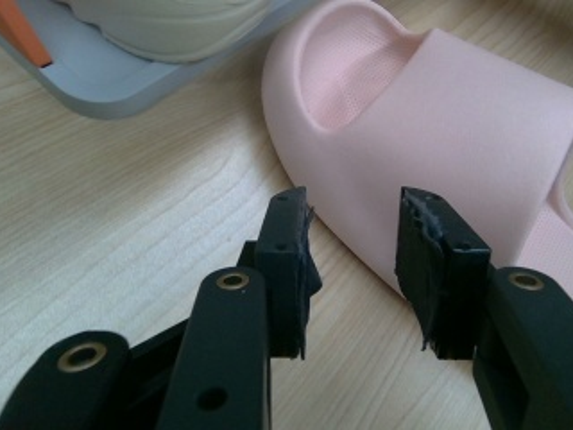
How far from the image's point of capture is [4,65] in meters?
0.177

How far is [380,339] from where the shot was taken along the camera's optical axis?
170mm

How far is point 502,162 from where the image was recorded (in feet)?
0.444

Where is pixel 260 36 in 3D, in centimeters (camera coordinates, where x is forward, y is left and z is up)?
(21.9, 1.4, 10.0)

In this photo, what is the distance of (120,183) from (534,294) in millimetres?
156

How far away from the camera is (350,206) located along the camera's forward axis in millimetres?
163

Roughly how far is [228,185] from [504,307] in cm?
13.6

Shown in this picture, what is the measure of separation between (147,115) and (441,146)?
0.131 metres

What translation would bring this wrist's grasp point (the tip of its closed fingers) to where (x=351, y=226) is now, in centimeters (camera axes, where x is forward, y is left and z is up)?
(5.8, -1.0, -0.3)

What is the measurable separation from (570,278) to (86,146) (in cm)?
23.3

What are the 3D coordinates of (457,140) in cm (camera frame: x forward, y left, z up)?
(14.3, -6.5, 2.8)

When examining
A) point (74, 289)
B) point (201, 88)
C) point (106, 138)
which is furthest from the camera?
point (201, 88)

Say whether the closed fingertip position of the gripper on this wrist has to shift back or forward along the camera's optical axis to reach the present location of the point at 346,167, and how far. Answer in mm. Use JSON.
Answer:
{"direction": "forward", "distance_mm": 47}

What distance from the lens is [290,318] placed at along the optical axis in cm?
7.8

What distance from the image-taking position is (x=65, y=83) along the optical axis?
0.168 m

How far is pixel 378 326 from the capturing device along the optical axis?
17.2 centimetres

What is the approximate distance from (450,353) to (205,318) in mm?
52

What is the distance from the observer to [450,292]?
0.075 m

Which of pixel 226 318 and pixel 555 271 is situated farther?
pixel 555 271

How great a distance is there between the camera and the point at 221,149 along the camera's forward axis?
0.613ft

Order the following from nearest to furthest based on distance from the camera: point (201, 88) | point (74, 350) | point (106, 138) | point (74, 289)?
point (74, 350), point (74, 289), point (106, 138), point (201, 88)

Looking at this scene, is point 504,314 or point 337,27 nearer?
point 504,314

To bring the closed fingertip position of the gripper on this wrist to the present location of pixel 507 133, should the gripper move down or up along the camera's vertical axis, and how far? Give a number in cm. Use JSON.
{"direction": "up", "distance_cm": 3.2}

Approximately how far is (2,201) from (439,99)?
174 millimetres

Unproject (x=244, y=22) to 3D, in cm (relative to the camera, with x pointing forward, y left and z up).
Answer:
(17.5, 1.9, 8.6)

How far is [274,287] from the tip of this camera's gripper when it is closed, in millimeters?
41

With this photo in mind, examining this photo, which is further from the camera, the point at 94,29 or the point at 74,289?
the point at 94,29
